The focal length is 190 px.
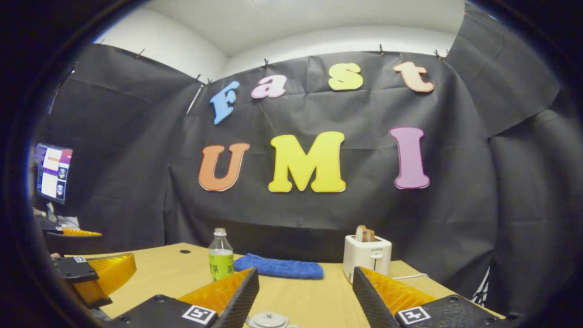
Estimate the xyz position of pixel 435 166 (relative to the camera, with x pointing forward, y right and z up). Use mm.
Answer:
(608, 592, 10)

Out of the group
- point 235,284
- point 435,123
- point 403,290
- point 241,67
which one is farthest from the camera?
point 241,67

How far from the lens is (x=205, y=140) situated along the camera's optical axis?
109.5cm

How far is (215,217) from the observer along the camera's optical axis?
2.848ft

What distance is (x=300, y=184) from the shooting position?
31.92 inches

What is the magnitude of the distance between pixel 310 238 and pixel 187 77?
68.03 inches

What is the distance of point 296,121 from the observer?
92.7 cm

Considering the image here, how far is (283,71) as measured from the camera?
1150mm

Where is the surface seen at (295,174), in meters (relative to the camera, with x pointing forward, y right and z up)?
(0.832, 0.018, -0.055)

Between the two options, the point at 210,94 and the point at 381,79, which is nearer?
the point at 381,79

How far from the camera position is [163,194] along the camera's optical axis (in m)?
0.985

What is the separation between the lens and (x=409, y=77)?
0.799 meters

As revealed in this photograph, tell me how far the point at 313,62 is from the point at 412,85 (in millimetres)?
667

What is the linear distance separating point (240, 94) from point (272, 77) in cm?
24.9

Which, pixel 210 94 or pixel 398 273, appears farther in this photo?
pixel 210 94

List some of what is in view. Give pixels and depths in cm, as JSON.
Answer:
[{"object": "bottle", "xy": [220, 255], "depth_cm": 34.9}]

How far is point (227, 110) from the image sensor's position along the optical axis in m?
1.135

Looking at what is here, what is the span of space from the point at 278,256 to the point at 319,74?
3.818 feet
